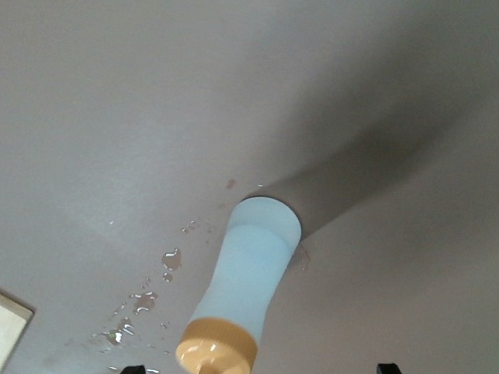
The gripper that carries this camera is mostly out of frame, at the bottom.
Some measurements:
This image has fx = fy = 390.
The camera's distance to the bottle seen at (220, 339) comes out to 25.0cm.
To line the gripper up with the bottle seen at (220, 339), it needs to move 3.2cm left.
